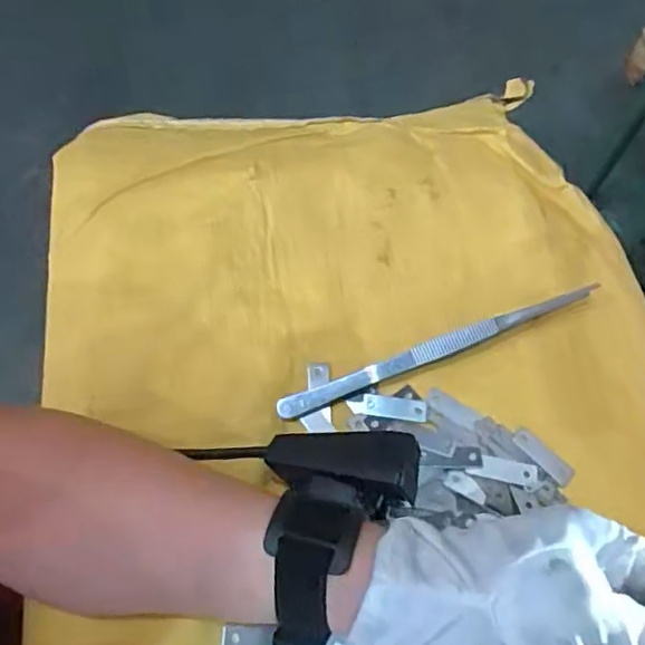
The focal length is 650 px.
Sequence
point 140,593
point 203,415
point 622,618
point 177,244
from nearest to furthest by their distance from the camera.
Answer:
point 622,618
point 140,593
point 203,415
point 177,244

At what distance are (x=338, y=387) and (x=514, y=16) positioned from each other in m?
1.83

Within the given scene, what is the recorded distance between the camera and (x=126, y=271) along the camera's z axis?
15.18 inches

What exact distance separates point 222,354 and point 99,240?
114 millimetres

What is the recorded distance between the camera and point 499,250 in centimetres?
39.0

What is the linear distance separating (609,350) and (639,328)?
21 mm

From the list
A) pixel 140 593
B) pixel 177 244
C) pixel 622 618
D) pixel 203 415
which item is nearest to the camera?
pixel 622 618

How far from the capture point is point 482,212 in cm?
39.6

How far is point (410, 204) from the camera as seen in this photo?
39.9 centimetres

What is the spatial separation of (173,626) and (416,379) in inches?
6.89

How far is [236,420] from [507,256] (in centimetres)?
18.6

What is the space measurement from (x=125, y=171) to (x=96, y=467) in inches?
8.38

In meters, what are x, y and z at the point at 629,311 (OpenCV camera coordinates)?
(0.175, -0.006, 0.370)

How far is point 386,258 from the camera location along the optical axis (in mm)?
394

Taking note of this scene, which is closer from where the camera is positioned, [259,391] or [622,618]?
[622,618]

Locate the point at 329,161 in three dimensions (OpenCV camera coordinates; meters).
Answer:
(0.005, -0.101, 0.408)

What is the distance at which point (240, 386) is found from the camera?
0.35m

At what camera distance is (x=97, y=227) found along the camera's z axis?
403 mm

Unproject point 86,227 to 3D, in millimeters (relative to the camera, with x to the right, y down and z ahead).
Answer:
(-146, -59, 403)

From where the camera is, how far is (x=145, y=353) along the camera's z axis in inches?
14.27

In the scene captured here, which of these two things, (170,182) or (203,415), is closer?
(203,415)

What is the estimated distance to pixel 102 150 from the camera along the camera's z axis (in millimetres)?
439

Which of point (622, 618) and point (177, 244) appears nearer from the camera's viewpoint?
point (622, 618)
